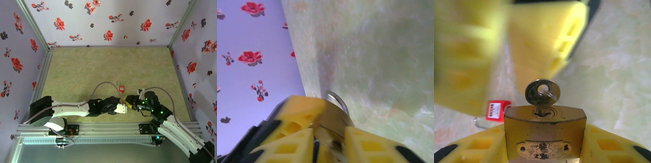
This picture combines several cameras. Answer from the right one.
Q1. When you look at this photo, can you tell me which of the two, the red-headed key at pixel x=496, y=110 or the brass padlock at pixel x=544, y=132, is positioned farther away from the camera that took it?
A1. The red-headed key.

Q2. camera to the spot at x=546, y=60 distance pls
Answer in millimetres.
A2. About 82 mm.

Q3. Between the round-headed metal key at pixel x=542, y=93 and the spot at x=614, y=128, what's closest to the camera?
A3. The round-headed metal key at pixel x=542, y=93.

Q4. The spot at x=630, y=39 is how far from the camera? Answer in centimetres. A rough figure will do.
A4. About 17 cm.

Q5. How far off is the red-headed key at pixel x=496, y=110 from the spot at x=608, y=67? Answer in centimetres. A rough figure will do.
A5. About 20 cm.

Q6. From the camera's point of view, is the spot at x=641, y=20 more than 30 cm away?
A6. No.

